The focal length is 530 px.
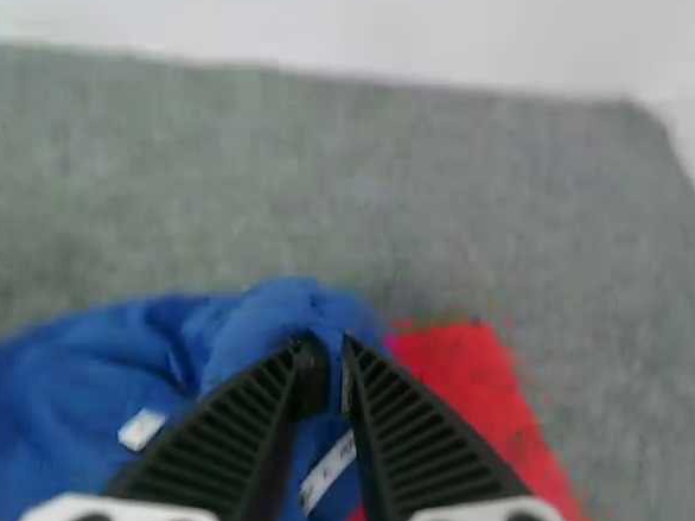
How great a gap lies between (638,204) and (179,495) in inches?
17.94

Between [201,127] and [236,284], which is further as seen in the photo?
[201,127]

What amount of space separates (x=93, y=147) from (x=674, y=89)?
0.524m

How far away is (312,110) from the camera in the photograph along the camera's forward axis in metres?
0.410

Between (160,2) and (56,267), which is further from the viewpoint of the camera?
(160,2)

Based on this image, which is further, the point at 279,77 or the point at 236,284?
the point at 279,77

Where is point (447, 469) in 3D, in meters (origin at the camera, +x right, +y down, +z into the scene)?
(0.017, 0.034, 0.088)

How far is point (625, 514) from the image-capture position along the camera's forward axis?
307 mm

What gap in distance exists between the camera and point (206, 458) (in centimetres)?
9.0

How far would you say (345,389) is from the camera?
12.0 cm

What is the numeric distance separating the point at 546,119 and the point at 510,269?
0.171 metres

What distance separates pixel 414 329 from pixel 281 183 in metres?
0.136

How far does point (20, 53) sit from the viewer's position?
0.379 m

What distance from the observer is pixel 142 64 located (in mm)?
398

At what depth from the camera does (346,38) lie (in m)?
0.437

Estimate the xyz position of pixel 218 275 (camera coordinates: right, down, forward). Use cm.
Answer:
(-7.8, 0.9, 32.7)

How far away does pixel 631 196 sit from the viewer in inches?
17.45

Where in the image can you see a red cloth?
(473, 383)
